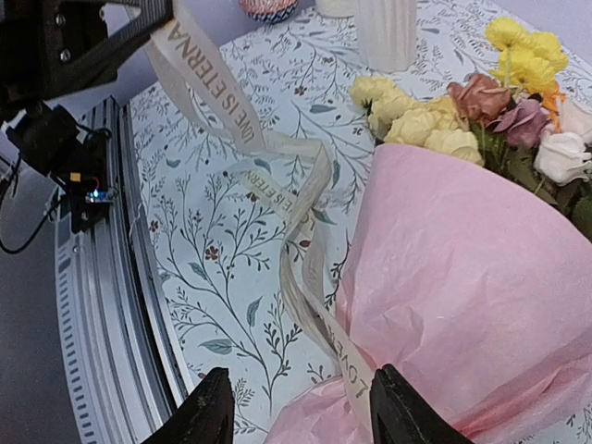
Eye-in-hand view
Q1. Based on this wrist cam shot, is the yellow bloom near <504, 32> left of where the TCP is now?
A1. Nope

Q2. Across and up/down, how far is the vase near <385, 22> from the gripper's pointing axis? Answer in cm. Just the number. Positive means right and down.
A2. [10.3, -16.4]

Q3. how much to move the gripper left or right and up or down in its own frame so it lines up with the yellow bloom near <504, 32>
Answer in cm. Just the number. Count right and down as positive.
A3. [19.7, -15.6]

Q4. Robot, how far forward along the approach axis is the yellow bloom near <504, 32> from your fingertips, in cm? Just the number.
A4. 21.0

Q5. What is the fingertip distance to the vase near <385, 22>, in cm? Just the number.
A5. 36.9

